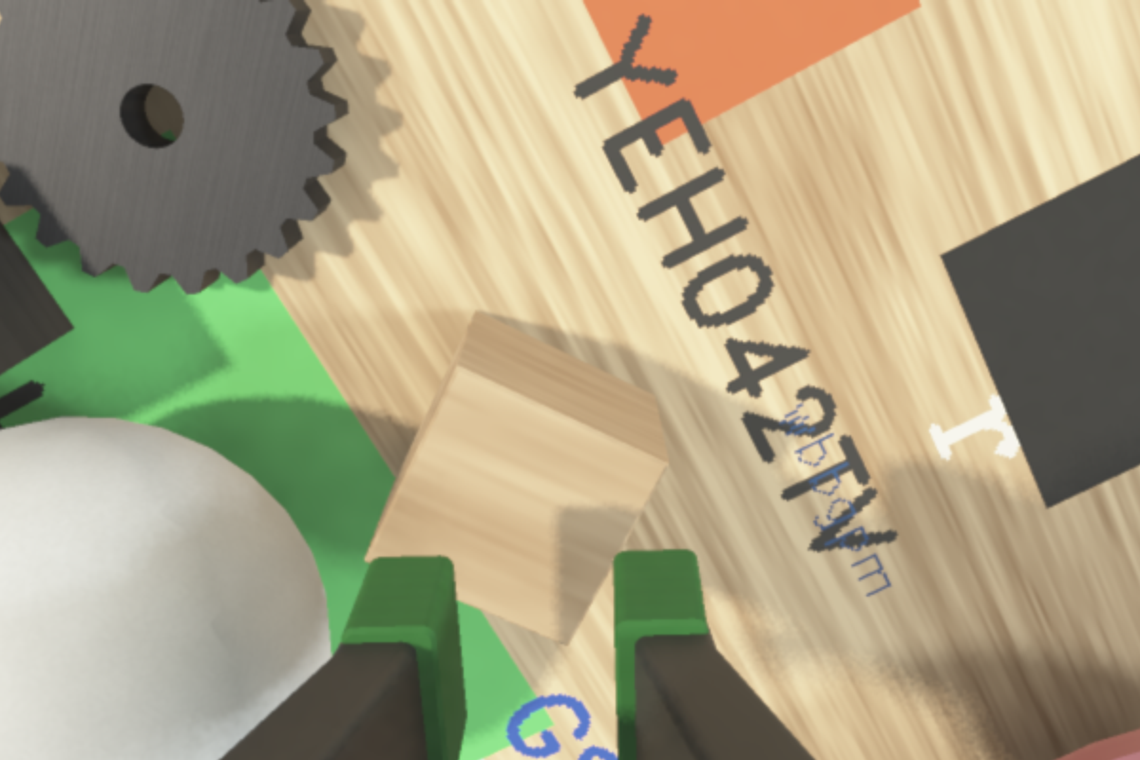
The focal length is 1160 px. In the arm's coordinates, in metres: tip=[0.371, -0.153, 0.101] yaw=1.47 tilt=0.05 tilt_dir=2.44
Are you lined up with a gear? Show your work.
Gear: pixel (132, 173)
Going straight down, the gripper lands at: (543, 543)
Offset right in the picture ≈ -0.055 m
Offset up in the picture ≈ 0.050 m
Picture right, in the arm's axes = (cos(yaw), sin(yaw)) = (cos(1.47), sin(1.47)) = (0.101, 0.995)
Picture up, in the arm's axes = (-sin(yaw), cos(yaw)) = (-0.995, 0.101)
Move = offset right * picture right + offset up * picture up = -0.055 * (0.101, 0.995) + 0.050 * (-0.995, 0.101) = (-0.055, -0.050) m
New position = tip + move = (0.371, -0.153) + (-0.055, -0.050) = (0.316, -0.203) m
Distance to move = sqrt((-0.055)^2 + (-0.050)^2) = 0.074 m
Lined up (within 0.02 m)? 0.074 >= 0.02, so no
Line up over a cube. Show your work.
Cube: pixel (525, 477)
Going straight down, the gripper lands at: (543, 543)
Offset right in the picture ≈ -0.002 m
Offset up in the picture ≈ 0.010 m
Picture right, in the arm's axes = (cos(yaw), sin(yaw)) = (cos(1.47), sin(1.47)) = (0.101, 0.995)
Picture up, in the arm's axes = (-sin(yaw), cos(yaw)) = (-0.995, 0.101)
Move = offset right * picture right + offset up * picture up = -0.002 * (0.101, 0.995) + 0.010 * (-0.995, 0.101) = (-0.010, -0.001) m
New position = tip + move = (0.371, -0.153) + (-0.010, -0.001) = (0.361, -0.154) m
Distance to move = sqrt((-0.010)^2 + (-0.001)^2) = 0.010 m
Lined up before the move (within 0.02 m)? 0.010 < 0.02, so yes
